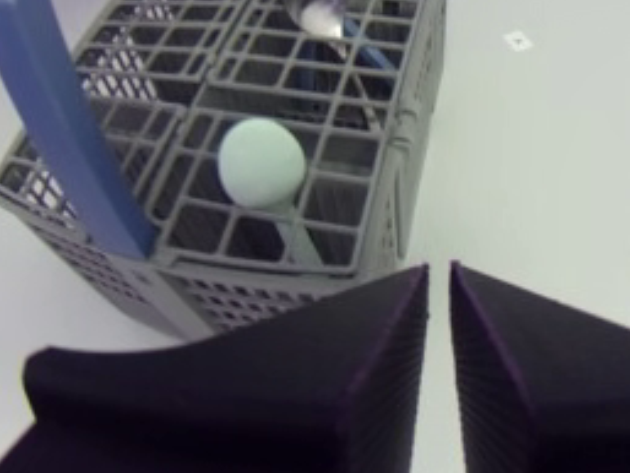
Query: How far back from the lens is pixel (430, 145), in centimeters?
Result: 31.4cm
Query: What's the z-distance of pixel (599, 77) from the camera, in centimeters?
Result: 32.0cm
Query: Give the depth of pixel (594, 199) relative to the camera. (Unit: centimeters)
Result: 28.0cm
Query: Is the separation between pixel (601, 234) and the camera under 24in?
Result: yes
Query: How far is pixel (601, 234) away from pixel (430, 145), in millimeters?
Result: 110mm
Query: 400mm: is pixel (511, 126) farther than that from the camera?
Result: no
